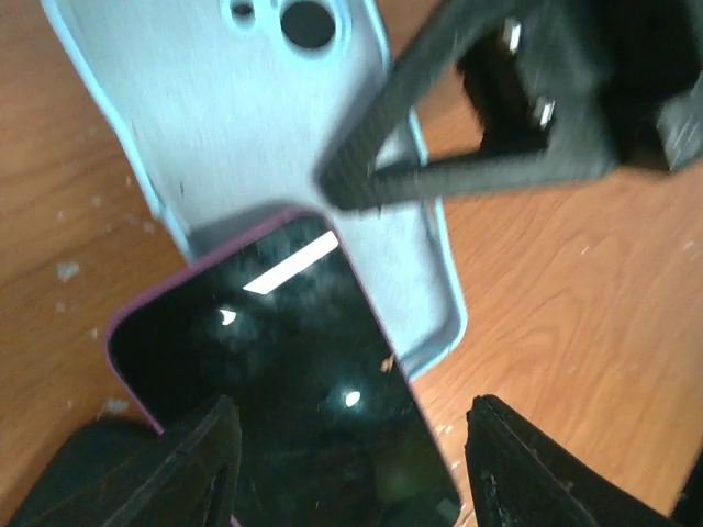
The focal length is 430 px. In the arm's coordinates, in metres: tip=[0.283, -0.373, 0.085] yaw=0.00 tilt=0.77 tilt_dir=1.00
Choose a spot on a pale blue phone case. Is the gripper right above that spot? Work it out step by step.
Pale blue phone case: at (276, 142)
Spot straight below the gripper: (299, 404)
Gap right in the picture ≈ -0.014 m
Gap up in the picture ≈ 0.074 m
Picture right, in the arm's axes = (cos(yaw), sin(yaw)) = (cos(0.00), sin(0.00)) = (1.000, 0.000)
Picture up, in the arm's axes = (-sin(yaw), cos(yaw)) = (0.000, 1.000)
Move = gap right · picture right + gap up · picture up = -0.014 · (1.000, 0.000) + 0.074 · (0.000, 1.000) = (-0.014, 0.074) m
Goal = tip + move = (0.283, -0.373) + (-0.014, 0.074) = (0.269, -0.299) m
Distance to move = √((-0.014)² + 0.074²) = 0.075 m
Lined up (within 0.02 m)? 0.075 ≥ 0.02, so no
